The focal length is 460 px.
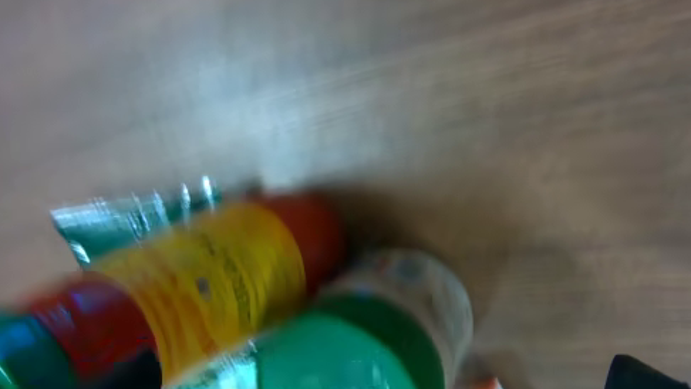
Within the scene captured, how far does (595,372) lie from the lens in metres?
0.194

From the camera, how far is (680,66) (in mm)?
162

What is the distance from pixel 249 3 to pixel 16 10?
17.6 cm

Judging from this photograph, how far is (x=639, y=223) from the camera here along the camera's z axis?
17.6cm

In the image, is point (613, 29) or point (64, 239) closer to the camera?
point (613, 29)

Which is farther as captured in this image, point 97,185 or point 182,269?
point 97,185

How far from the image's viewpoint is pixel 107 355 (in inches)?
4.84

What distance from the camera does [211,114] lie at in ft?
0.846

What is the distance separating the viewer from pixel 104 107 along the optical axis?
291 millimetres

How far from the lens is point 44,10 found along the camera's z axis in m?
0.297

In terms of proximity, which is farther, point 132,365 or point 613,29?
point 613,29

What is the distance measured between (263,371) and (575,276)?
13.3 cm

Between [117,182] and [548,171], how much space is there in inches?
9.93

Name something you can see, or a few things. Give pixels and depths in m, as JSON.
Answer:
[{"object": "green-lidded jar", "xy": [351, 378], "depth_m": 0.146}, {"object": "red-and-yellow bottle", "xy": [202, 287], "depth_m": 0.152}]

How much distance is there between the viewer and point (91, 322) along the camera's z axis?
124 millimetres

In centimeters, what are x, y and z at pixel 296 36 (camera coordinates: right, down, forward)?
(-2.3, -7.7, 22.7)

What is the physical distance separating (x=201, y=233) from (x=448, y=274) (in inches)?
4.38

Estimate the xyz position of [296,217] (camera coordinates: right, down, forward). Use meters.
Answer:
(-0.021, 0.010, 0.202)
